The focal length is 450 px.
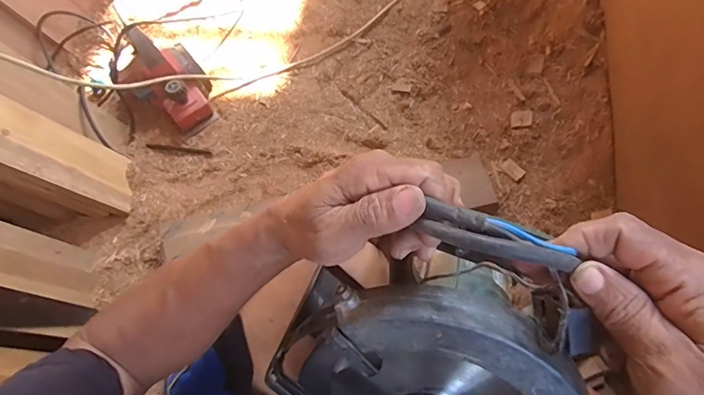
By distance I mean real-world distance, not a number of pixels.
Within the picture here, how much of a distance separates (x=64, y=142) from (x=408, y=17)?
77.8cm

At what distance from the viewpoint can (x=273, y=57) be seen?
103.7cm

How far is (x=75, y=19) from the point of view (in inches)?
41.70

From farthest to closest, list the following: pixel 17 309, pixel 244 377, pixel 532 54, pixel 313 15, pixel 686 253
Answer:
1. pixel 313 15
2. pixel 532 54
3. pixel 17 309
4. pixel 244 377
5. pixel 686 253

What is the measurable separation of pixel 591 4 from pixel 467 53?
303 millimetres

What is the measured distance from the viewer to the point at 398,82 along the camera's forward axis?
997 millimetres

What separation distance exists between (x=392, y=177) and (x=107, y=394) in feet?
0.887

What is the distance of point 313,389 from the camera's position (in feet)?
1.109

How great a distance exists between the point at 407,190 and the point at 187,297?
207mm

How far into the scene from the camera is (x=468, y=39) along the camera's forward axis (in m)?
1.047

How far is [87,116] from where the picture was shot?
0.892 metres

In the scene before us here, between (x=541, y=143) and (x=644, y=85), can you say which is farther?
(x=541, y=143)

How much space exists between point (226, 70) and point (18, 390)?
82.8 cm

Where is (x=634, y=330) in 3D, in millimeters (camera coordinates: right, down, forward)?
(144, 68, 224)

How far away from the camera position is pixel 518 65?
0.989 meters

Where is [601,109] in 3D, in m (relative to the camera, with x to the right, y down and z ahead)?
(0.507, -0.179, 0.878)

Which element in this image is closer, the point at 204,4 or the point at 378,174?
the point at 378,174

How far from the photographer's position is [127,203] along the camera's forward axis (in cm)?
88.0

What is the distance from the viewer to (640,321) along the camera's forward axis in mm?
224

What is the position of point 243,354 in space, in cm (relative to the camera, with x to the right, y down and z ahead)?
(-10.0, 14.6, 43.0)

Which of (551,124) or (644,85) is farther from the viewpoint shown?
(551,124)

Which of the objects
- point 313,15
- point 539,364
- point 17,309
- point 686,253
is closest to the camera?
point 686,253

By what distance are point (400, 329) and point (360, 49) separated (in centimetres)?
87.6
